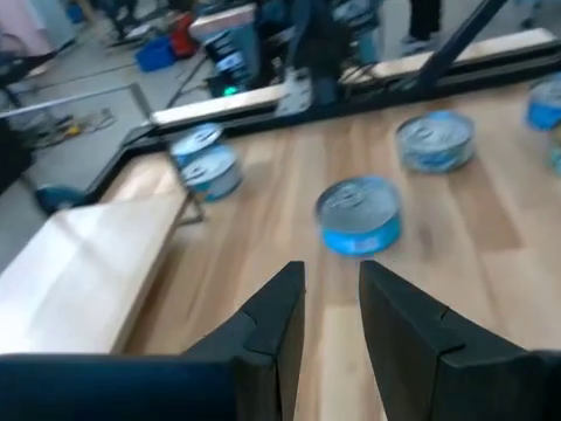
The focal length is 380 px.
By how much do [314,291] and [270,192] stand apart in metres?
0.18

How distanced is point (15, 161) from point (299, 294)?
3.95 metres

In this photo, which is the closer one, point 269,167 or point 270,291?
point 270,291

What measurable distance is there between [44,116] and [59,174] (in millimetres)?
1683

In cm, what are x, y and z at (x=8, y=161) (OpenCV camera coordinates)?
(-225.6, -40.3, 325.6)

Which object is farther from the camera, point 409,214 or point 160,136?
point 160,136

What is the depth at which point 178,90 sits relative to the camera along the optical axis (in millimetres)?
3762

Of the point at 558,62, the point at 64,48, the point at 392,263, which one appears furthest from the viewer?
the point at 64,48

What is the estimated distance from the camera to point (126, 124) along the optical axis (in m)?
3.64

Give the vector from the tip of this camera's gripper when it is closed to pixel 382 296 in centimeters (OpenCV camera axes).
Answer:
(0.6, -0.1, -2.7)

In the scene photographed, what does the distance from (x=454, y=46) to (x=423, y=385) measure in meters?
0.58

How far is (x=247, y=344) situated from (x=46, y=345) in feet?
1.14

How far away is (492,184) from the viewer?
0.38 metres

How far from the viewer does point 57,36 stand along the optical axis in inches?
185.64

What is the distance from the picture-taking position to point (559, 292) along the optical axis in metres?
0.27

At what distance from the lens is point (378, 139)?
51.3 centimetres

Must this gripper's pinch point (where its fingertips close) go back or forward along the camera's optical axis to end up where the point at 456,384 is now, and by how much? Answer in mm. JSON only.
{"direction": "back", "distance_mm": 56}

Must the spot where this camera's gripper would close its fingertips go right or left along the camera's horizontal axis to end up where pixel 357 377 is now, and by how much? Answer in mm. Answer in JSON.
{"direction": "right", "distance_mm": 40}

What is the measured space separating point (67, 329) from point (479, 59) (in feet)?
2.15

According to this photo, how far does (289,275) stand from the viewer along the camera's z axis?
9.3 cm

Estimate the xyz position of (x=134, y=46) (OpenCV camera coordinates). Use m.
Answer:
(-1.860, -2.106, 4.956)

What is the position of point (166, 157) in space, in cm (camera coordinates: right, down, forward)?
(-19.1, -9.0, 65.0)

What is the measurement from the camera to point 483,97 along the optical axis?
521 millimetres

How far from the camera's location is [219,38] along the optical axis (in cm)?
40.5

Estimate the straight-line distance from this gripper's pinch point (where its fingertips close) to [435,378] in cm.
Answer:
5.1

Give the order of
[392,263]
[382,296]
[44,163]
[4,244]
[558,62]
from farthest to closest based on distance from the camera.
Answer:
[44,163]
[4,244]
[558,62]
[392,263]
[382,296]

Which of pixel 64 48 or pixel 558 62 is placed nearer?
pixel 558 62
